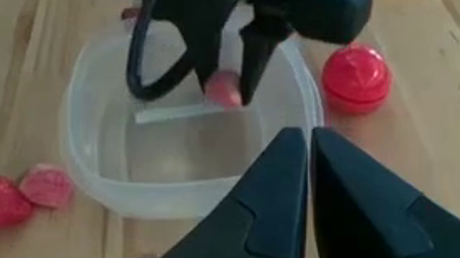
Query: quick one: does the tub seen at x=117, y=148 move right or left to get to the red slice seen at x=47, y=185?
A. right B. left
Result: B. left
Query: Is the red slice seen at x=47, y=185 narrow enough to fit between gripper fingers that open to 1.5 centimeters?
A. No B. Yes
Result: A. No
